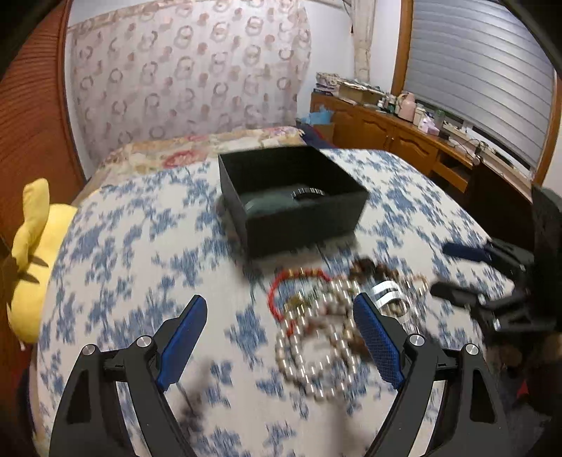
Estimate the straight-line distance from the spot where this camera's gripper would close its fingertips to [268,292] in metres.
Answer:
0.05

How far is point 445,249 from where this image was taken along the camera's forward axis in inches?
7.43

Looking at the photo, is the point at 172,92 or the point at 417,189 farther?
the point at 172,92

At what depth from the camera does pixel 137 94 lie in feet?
4.11

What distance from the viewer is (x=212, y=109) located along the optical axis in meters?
1.69

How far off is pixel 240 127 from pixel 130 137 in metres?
1.10

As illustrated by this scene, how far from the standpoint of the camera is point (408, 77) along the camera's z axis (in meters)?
1.27

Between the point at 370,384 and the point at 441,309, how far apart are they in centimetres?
11.6

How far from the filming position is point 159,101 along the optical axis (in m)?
1.40

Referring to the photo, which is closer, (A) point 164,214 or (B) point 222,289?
(B) point 222,289

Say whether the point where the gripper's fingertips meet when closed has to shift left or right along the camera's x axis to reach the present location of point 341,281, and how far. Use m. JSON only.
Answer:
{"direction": "right", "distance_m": 0.050}

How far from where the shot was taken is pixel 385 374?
6.6 centimetres

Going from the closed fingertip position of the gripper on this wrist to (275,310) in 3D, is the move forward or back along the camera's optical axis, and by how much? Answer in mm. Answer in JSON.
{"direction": "forward", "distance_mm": 38}

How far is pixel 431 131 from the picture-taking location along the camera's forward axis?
1.07 m

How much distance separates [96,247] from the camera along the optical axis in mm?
193

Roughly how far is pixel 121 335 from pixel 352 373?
187mm

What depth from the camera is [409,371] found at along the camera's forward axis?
0.181 ft

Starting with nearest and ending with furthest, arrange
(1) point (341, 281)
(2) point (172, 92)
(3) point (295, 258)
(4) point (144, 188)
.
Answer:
1. (1) point (341, 281)
2. (3) point (295, 258)
3. (4) point (144, 188)
4. (2) point (172, 92)

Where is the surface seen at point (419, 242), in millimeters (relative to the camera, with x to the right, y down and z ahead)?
(180, 5, 239)

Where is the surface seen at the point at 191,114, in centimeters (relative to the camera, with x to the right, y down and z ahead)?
(-81.9, -115.3, 163.2)

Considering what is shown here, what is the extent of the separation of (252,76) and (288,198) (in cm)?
198.9

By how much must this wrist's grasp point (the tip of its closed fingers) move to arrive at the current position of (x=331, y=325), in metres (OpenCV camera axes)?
(0.038, 0.030, 0.021)

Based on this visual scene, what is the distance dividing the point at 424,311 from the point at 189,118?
214.0 centimetres

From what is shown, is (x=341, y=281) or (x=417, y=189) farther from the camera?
(x=417, y=189)

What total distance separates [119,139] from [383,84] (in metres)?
2.53

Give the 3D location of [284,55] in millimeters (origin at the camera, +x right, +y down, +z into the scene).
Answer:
(37, -1751, 1508)

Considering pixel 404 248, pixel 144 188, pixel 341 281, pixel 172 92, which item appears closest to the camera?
pixel 341 281
